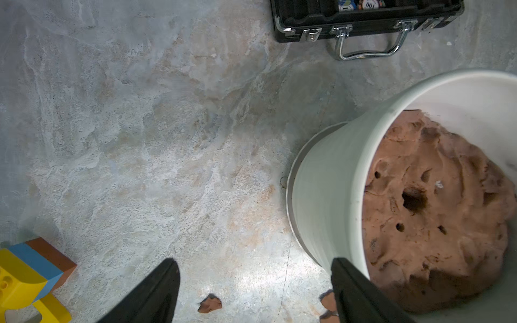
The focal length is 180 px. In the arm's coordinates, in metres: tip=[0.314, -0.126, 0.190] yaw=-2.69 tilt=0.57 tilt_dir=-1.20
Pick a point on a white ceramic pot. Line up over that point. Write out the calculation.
White ceramic pot: pixel (469, 99)
Going straight down, the gripper lands at: (249, 211)
Error right in the image: about 0.187 m
Error up in the image: about 0.109 m
Image right, in the arm's axes = (cos(yaw), sin(yaw)) = (cos(-2.69), sin(-2.69)) = (-0.900, -0.436)
Image up, in the arm's axes = (-sin(yaw), cos(yaw)) = (0.436, -0.900)
Move = error right * image right + error up * image up = 0.187 * (-0.900, -0.436) + 0.109 * (0.436, -0.900) = (-0.121, -0.180) m
Target = tip + move = (0.314, -0.126) + (-0.121, -0.180) = (0.193, -0.306) m
Distance to move = sqrt((-0.121)^2 + (-0.180)^2) = 0.217 m
Lined up before the move (within 0.02 m)? 0.217 >= 0.02, so no
